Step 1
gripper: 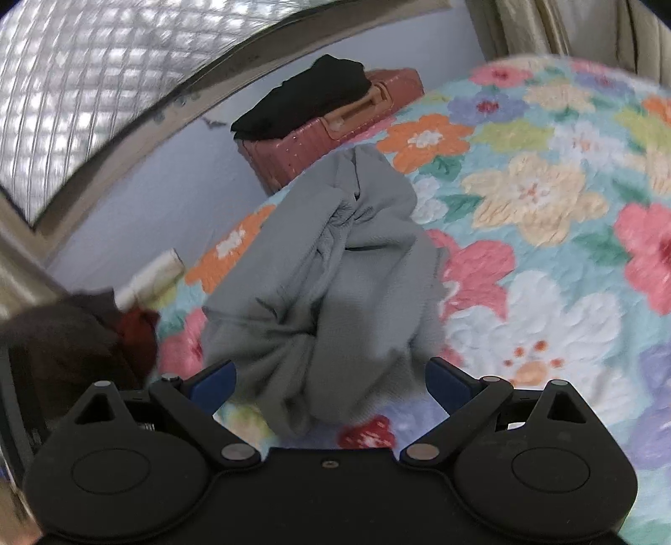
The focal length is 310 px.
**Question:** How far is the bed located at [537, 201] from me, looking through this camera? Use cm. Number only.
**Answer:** 28.1

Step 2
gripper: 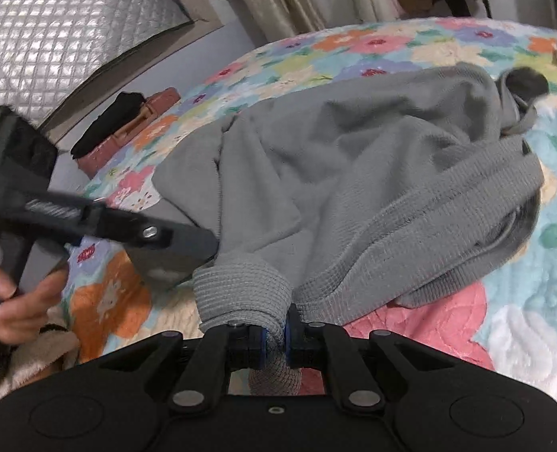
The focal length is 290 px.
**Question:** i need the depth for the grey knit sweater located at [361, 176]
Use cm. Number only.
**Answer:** 22.9

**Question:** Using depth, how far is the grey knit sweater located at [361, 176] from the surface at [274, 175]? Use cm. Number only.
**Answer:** 9.7

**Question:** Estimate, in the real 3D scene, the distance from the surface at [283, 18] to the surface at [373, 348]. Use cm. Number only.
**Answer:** 154.1

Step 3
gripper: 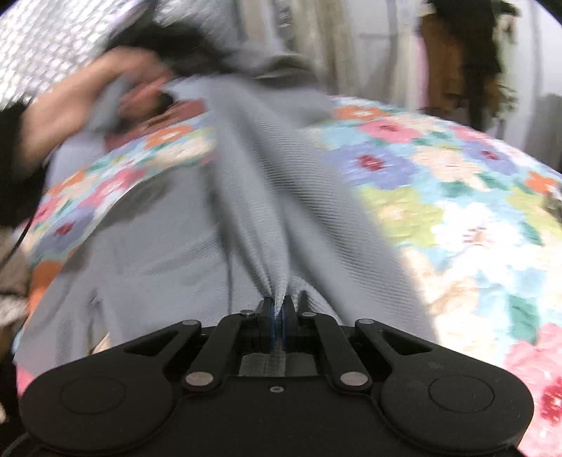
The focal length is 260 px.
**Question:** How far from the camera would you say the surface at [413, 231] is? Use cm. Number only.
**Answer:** 26.8

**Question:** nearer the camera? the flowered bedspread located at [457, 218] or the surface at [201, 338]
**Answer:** surface at [201, 338]

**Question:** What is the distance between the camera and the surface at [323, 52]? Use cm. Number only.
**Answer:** 109.4

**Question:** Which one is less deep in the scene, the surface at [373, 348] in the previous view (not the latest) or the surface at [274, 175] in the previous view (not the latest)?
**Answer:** surface at [373, 348] in the previous view (not the latest)

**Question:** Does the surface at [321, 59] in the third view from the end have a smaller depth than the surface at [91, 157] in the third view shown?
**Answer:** Yes.

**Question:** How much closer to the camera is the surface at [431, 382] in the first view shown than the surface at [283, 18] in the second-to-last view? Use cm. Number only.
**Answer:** 108.0

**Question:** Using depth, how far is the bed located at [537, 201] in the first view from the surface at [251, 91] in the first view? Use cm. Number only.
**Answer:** 73.7

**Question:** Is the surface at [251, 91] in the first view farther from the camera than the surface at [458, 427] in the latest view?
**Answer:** Yes.

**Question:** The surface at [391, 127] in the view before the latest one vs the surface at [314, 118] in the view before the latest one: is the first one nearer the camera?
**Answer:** Yes.

